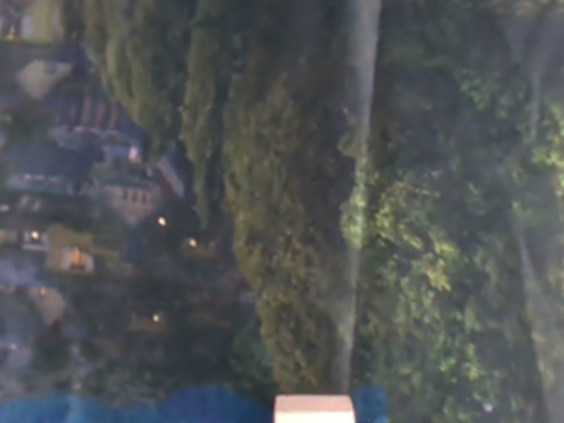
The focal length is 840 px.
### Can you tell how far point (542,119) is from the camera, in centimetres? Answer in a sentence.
Point (542,119) sits 33.3 cm from the camera.

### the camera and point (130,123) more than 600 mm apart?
No

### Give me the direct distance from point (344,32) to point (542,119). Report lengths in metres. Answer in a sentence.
The actual distance between point (344,32) and point (542,119) is close to 0.087 m.

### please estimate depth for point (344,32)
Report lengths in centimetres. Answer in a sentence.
Point (344,32) has a depth from the camera of 33.4 cm.

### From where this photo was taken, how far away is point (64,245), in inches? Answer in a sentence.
Measured from the camera, point (64,245) is 13.2 in away.

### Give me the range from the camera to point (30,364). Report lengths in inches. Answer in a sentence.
Measured from the camera, point (30,364) is 13.1 in away.

